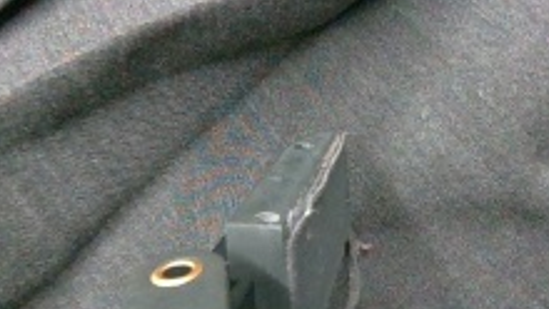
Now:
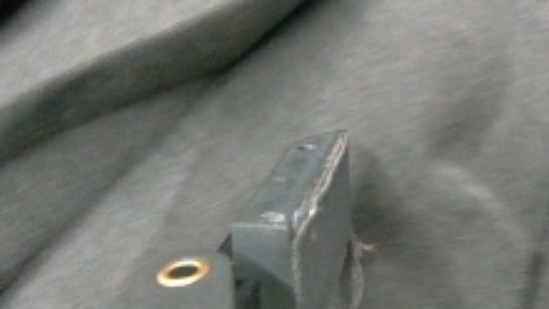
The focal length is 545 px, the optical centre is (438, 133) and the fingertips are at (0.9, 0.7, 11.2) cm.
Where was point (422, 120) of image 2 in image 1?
[528, 108]
